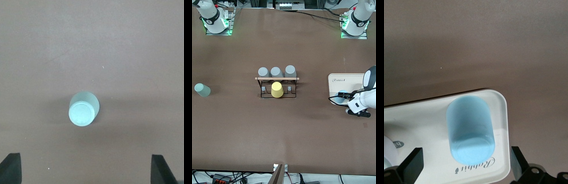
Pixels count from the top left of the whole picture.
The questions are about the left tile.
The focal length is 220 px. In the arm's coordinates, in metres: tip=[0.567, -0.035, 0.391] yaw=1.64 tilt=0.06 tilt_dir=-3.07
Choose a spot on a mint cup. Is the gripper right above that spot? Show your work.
Mint cup: at (84, 108)
Going straight down, the gripper lands at: (97, 95)
Offset right in the image ~ -0.026 m
Offset up in the image ~ -0.016 m
Image right, in the arm's axes = (cos(yaw), sin(yaw)) = (cos(1.64), sin(1.64)) = (-0.069, 0.998)
Image up, in the arm's axes = (-sin(yaw), cos(yaw)) = (-0.998, -0.069)
Move = offset right * image right + offset up * image up = -0.026 * (-0.069, 0.998) + (-0.016) * (-0.998, -0.069) = (0.018, -0.025) m
Target = tip + move = (0.567, -0.035) + (0.018, -0.025) = (0.585, -0.060) m
Length of the move = sqrt(0.018**2 + (-0.025)**2) = 0.031 m
Lined up (within 0.02 m)? 0.031 >= 0.02, so no
